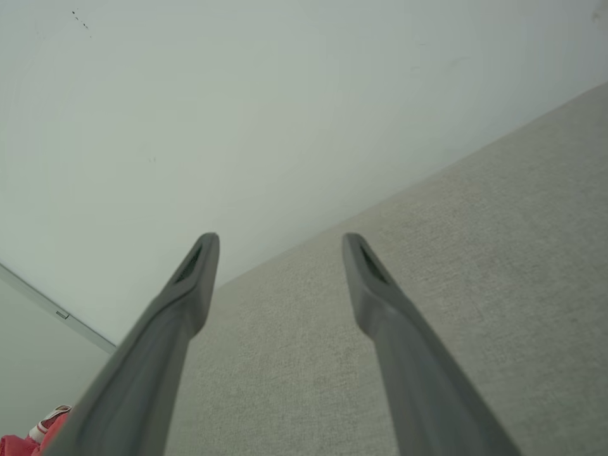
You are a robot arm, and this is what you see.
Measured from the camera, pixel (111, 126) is 0.59 metres away.
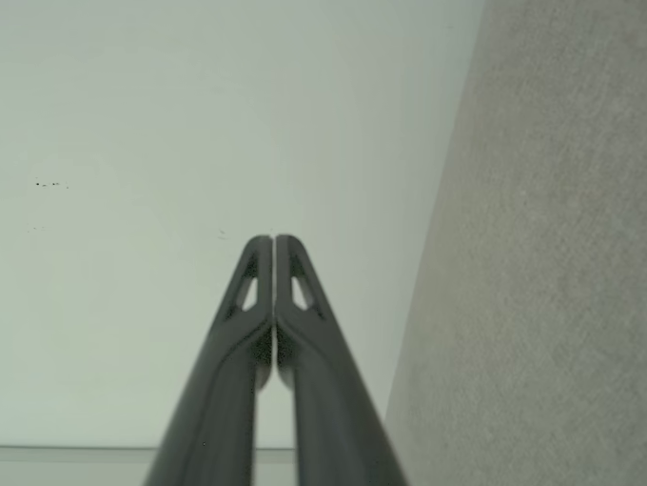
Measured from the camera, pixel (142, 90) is 0.56 metres away.
